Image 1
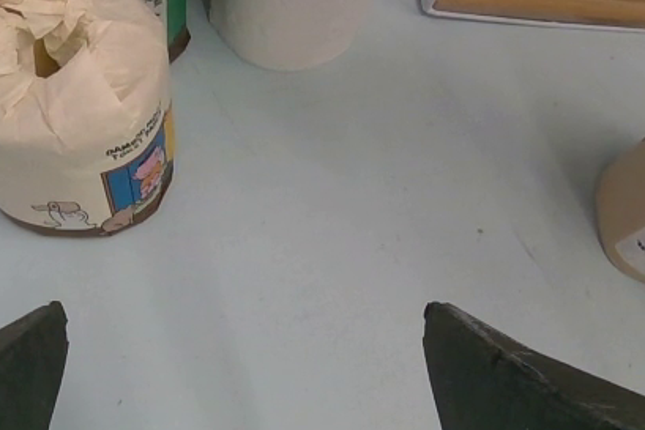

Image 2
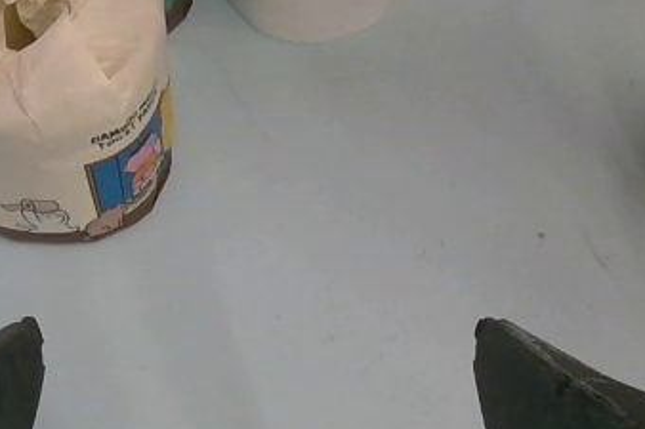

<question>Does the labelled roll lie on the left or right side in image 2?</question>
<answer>left</answer>
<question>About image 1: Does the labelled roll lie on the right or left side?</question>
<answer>left</answer>
